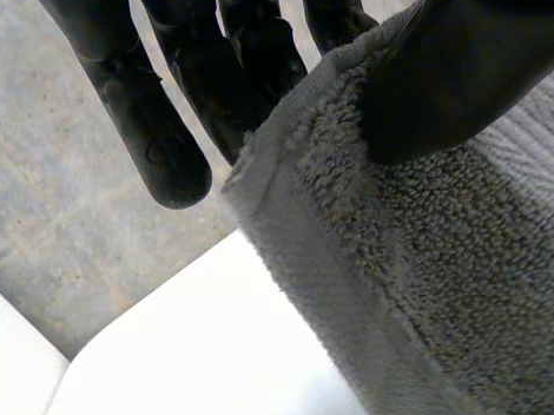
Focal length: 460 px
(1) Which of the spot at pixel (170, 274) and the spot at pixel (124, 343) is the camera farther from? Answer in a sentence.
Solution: Comparing how far the spot at pixel (170, 274) and the spot at pixel (124, 343) are from the camera, the farther is the spot at pixel (170, 274).
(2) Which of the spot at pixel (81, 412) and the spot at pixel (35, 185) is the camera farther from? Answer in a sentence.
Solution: Comparing how far the spot at pixel (81, 412) and the spot at pixel (35, 185) are from the camera, the farther is the spot at pixel (35, 185).
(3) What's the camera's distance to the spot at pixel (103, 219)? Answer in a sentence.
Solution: The spot at pixel (103, 219) is at a depth of 54.4 cm.
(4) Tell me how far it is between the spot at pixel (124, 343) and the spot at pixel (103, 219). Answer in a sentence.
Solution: The straight-line distance between the spot at pixel (124, 343) and the spot at pixel (103, 219) is 14.6 cm.
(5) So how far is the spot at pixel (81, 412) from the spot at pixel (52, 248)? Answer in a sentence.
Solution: The distance separating the spot at pixel (81, 412) and the spot at pixel (52, 248) is roughly 20.6 cm.
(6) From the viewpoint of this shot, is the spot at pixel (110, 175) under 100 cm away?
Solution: yes
